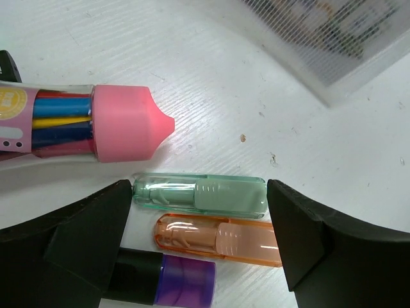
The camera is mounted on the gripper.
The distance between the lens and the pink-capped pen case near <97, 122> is 11.8 cm.
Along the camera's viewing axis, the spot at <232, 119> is 17.9 cm out.
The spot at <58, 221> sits 8.6 cm from the camera.
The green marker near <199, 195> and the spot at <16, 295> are 9.6 cm apart.
